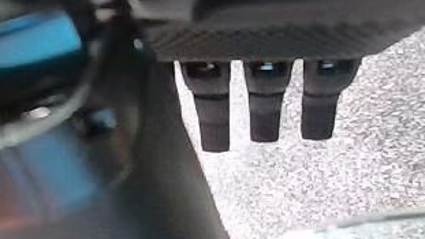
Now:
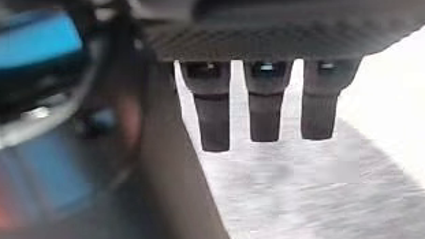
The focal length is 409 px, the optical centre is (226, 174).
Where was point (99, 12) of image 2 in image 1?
on the gripper
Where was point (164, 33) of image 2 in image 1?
on the gripper
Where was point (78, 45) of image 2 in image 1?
on the gripper
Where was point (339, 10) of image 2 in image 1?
on the gripper
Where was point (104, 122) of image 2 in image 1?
on the gripper
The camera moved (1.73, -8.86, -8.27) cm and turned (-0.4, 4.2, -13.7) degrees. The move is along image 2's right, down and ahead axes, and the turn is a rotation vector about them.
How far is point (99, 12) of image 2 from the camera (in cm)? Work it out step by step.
Same point in image 1: it moves with the camera, so can't triangulate
Estimated depth ≈ 5.4 cm
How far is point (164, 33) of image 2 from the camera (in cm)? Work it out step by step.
Same point in image 1: it moves with the camera, so can't triangulate
Estimated depth ≈ 6.2 cm
